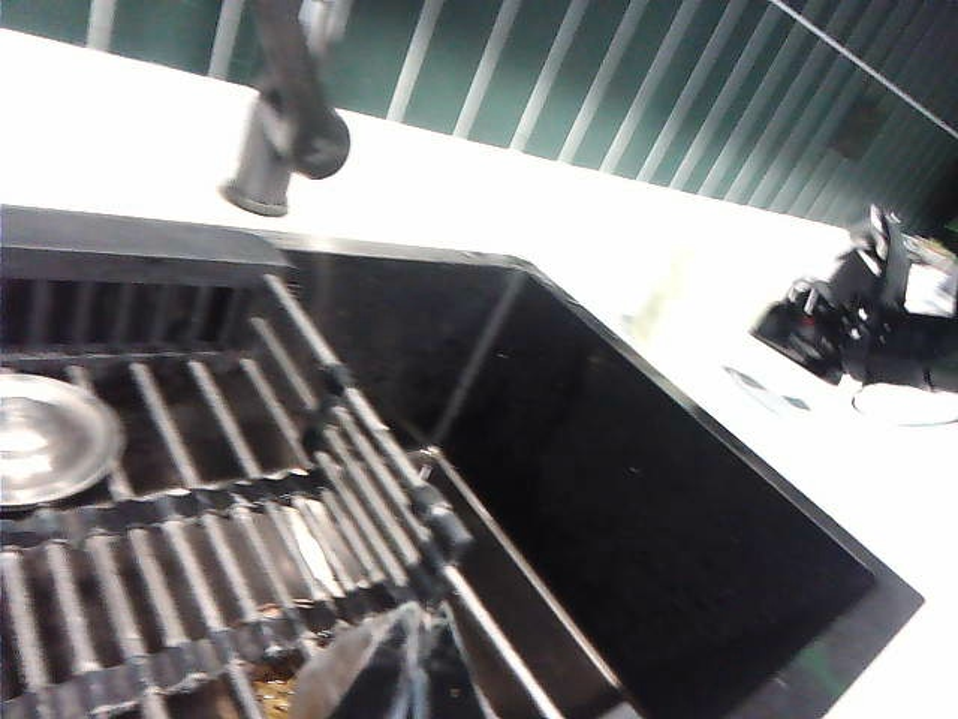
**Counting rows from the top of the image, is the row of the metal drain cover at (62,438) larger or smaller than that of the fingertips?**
The row number is smaller for the metal drain cover at (62,438).

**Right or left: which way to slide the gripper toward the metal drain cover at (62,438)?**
Aligning the TCP with the metal drain cover at (62,438) requires a shift to the left.

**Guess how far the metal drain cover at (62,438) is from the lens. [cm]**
The estimated depth of the metal drain cover at (62,438) from the camera is 31.3 cm.

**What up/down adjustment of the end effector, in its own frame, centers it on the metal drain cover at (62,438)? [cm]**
The gripper's vertical error to the metal drain cover at (62,438), expressed in its own frame, is 10.3 cm down.

